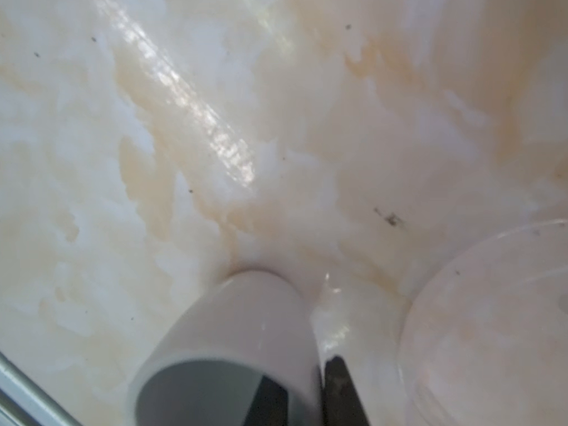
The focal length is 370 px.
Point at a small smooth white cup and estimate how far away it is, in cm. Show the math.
Position in the image: (240, 338)
Opposite edges: (129, 388), (319, 376)
Size in the image = sqrt((319 - 129)**2 + (388 - 376)**2) = 190 px
Actual size ~ 4.3 cm
Distance = focal length * actual size / size in the image = 370 * 4.3 / 190 = 8.4 cm
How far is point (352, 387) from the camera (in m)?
0.081
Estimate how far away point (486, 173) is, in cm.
9.7
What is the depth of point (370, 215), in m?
0.104
